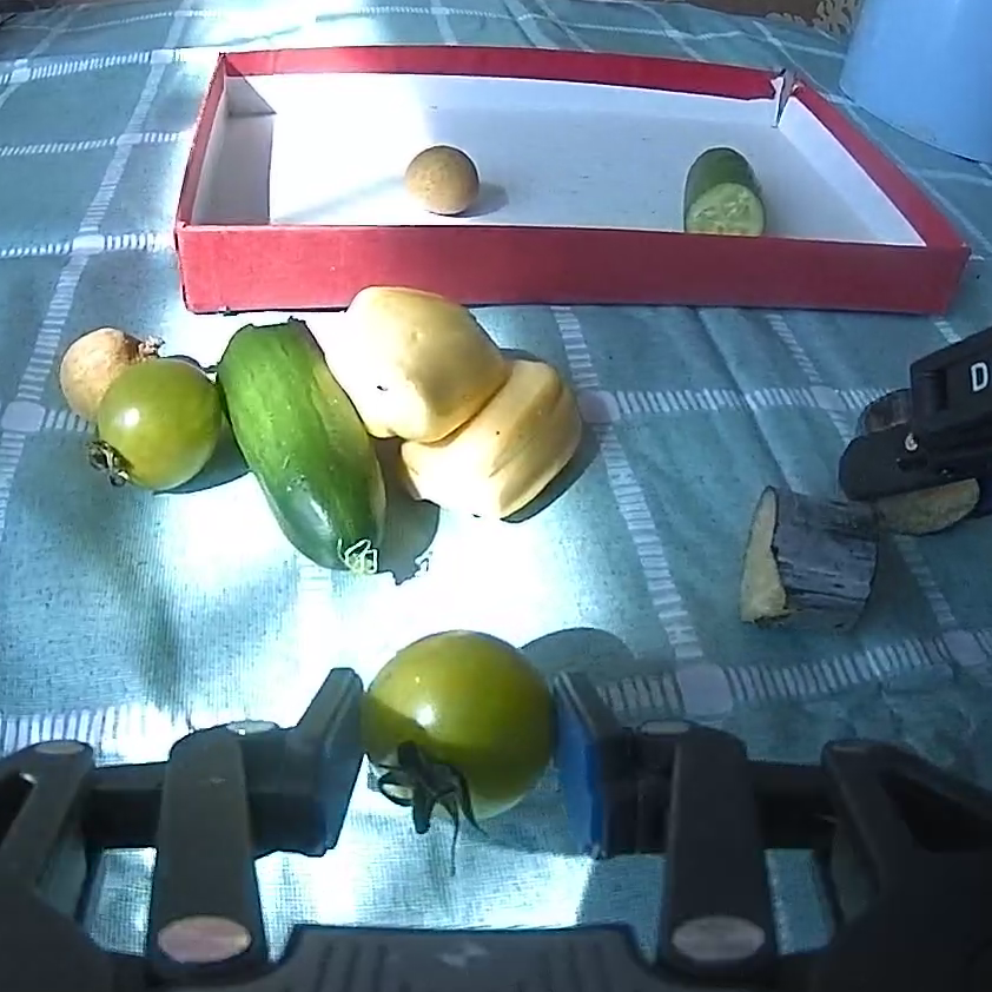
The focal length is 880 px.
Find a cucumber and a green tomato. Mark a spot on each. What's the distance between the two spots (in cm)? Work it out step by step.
Cucumber: at (303, 442), depth ≈ 21.1 cm
Green tomato: at (159, 415), depth ≈ 21.7 cm
Offset in the image plane ≈ 4.0 cm
Depth offset = 21.7 − 21.1 = 0.6 cm
Straight-line distance = √(offset in the image plane² + depth offset²) = √(4.0² + 0.6²) = 4.0 cm
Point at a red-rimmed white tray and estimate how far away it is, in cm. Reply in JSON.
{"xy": [336, 117], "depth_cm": 40.3}
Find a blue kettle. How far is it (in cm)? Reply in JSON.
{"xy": [958, 38], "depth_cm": 45.7}
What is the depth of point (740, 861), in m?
0.07
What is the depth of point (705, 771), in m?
0.09
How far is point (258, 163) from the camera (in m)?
0.36
